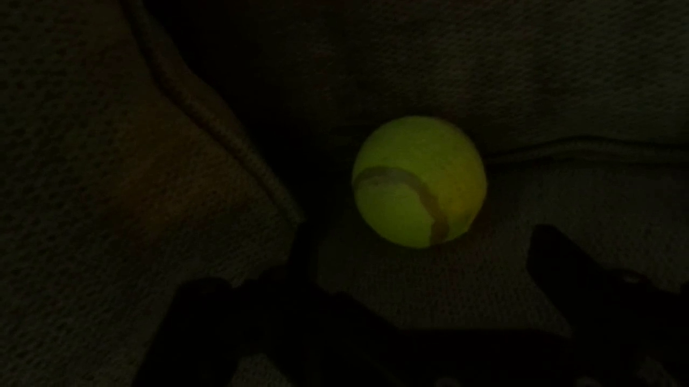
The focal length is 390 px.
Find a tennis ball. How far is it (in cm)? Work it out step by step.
Position in the image: (420, 184)
Endpoints: (355, 197), (482, 165)
Size in the image = sqrt((482 - 355)^2 + (197 - 165)^2) = 131 px
True size: about 5.8 cm
Distance from the camera = focal length * true size / size in the image = 390 * 5.8 / 131 = 17.3 cm
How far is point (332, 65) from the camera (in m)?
0.19
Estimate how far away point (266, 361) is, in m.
0.18
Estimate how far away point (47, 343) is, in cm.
11.9
